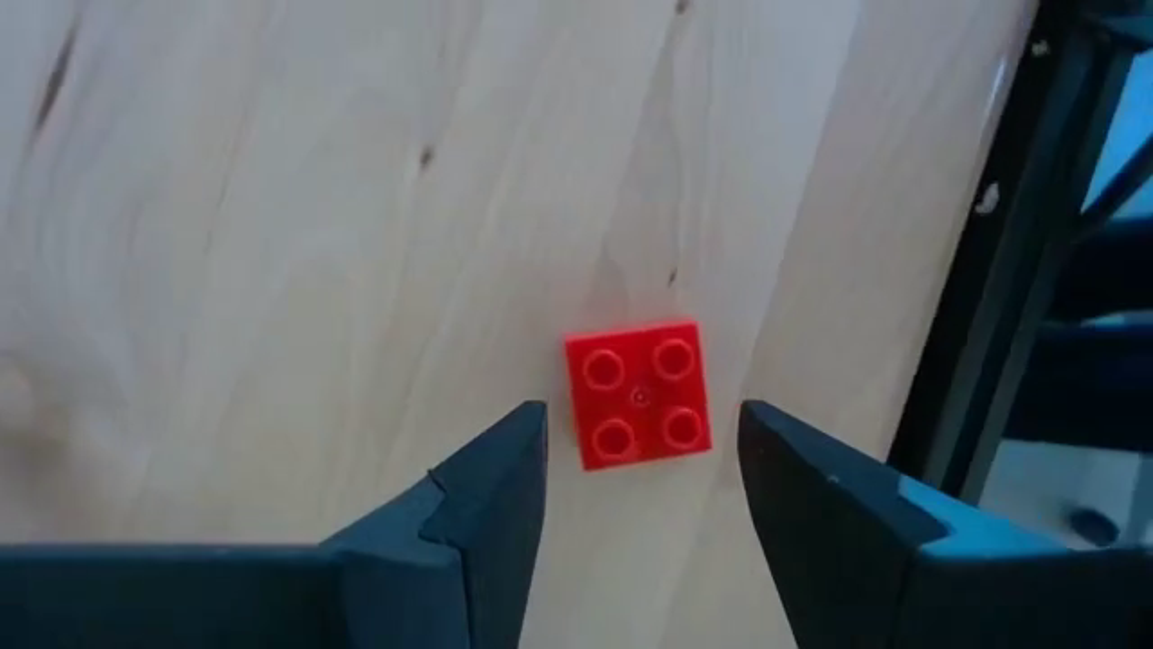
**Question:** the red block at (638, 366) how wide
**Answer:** 3.2 centimetres

